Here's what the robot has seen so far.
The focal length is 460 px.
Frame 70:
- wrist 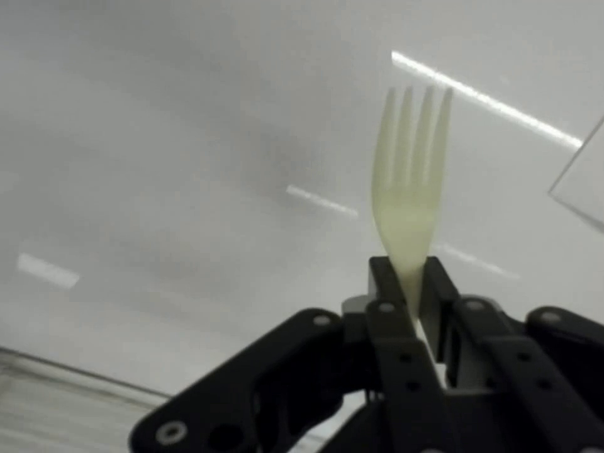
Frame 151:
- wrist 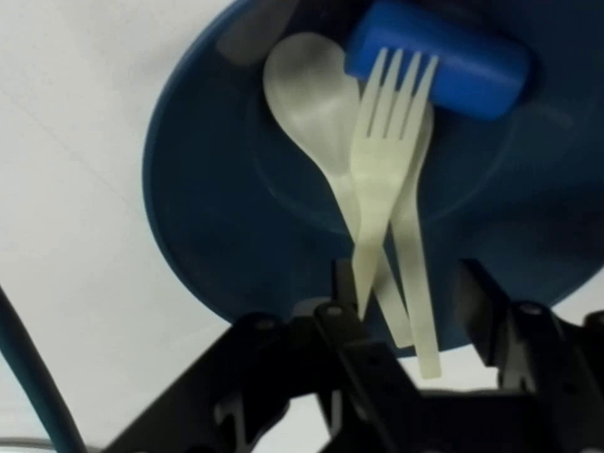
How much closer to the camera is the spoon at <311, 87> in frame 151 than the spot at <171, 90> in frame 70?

2.9 centimeters

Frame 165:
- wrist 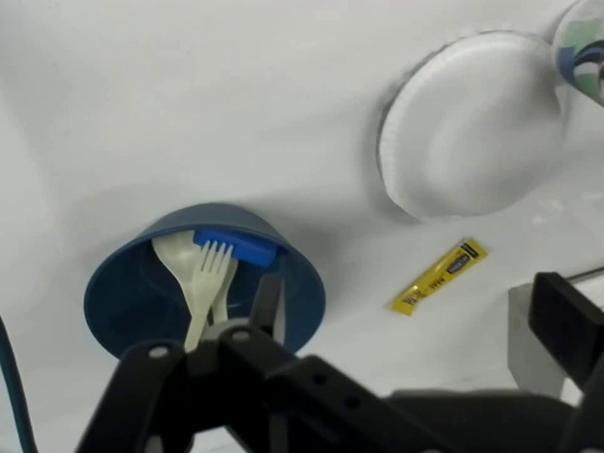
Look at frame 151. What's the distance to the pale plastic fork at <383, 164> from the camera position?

17.0 centimeters

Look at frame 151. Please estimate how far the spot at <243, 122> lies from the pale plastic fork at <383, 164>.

5.9 centimeters

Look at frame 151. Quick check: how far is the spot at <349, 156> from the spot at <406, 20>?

5.2 centimeters

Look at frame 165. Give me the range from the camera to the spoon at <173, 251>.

36.8 centimeters

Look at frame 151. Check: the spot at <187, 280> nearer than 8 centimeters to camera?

no

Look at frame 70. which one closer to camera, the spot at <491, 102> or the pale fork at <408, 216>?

the pale fork at <408, 216>

